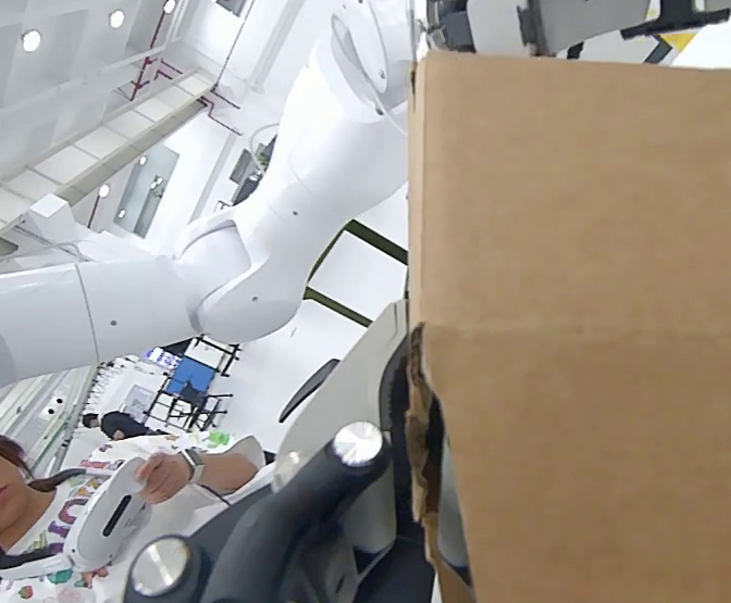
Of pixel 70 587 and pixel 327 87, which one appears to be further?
pixel 70 587

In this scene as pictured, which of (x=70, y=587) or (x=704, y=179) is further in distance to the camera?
(x=70, y=587)

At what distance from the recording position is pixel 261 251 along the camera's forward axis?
0.469 meters

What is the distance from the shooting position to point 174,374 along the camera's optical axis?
5.310 meters

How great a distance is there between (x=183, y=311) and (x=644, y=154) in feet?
1.503

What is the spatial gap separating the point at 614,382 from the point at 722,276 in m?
0.028

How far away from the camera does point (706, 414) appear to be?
63mm

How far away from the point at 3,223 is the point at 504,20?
19.848 feet

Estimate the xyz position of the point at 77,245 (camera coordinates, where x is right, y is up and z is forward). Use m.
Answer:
(-2.938, 0.589, 5.603)

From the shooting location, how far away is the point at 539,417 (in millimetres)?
65

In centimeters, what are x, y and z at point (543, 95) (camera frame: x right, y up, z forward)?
(3.8, 4.6, 10.8)

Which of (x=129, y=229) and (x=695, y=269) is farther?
(x=129, y=229)

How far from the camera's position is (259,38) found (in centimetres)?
626.7

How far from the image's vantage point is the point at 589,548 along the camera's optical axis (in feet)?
0.190

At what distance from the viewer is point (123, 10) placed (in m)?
5.934

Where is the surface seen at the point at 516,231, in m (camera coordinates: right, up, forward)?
(0.024, 0.011, 0.081)

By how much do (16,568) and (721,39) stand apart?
1.166 metres

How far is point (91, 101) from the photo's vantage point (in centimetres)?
618.4

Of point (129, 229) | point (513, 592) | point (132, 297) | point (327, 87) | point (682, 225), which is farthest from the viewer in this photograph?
point (129, 229)

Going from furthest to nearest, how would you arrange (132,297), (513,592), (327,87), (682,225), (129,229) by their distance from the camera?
1. (129,229)
2. (132,297)
3. (327,87)
4. (682,225)
5. (513,592)

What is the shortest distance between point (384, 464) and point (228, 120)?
22.652 feet

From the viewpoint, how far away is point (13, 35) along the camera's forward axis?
4.963 meters

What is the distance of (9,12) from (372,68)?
5.971 metres
